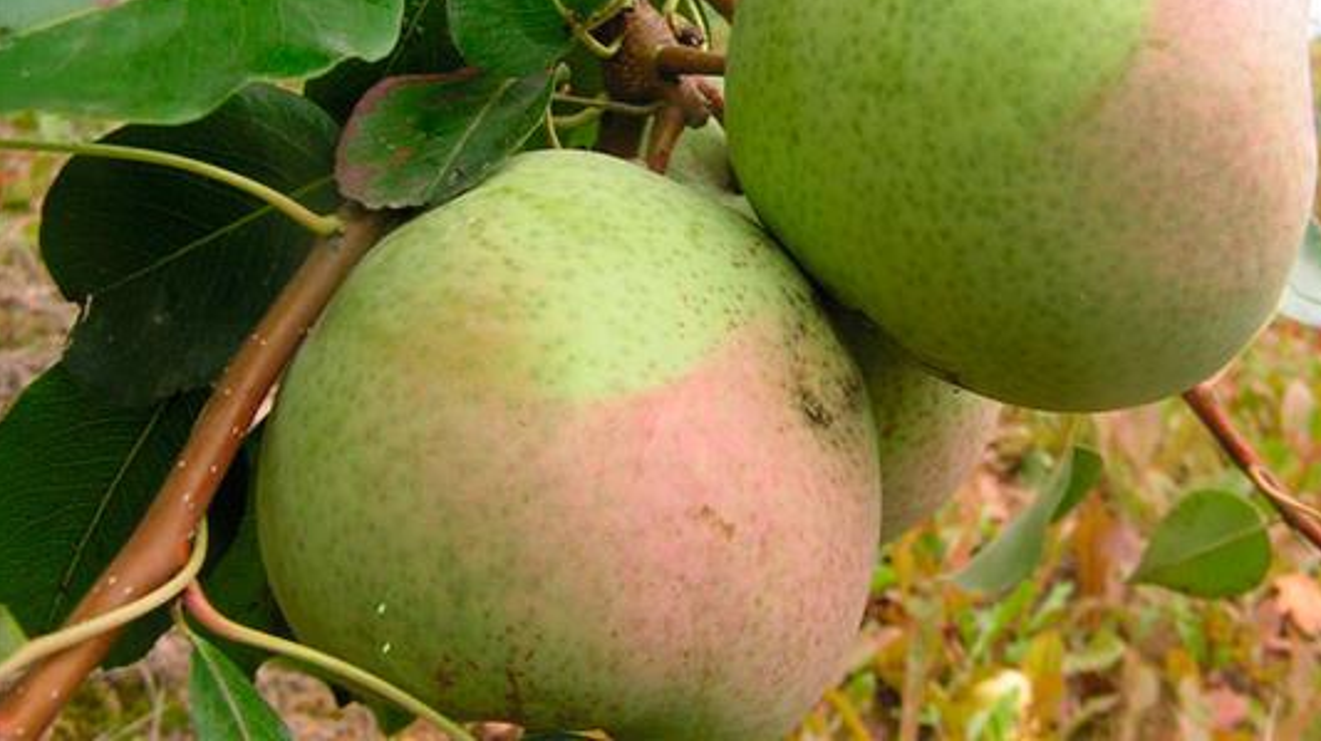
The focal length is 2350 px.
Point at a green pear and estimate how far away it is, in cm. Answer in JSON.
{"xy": [1034, 87], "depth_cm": 29.0}
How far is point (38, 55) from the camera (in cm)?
26.2
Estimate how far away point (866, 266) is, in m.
0.309
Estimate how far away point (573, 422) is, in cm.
28.2
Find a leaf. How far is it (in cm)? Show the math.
Pixel: (182, 244)
Opposite edges: (73, 372), (303, 100)
Size in pixels = sqrt((303 - 73)^2 + (372 - 100)^2) = 356 px
Actual size ≈ 4.8 cm
Depth = focal length * actual size / size in pixels = 2350 * 4.8 / 356 = 31.7 cm
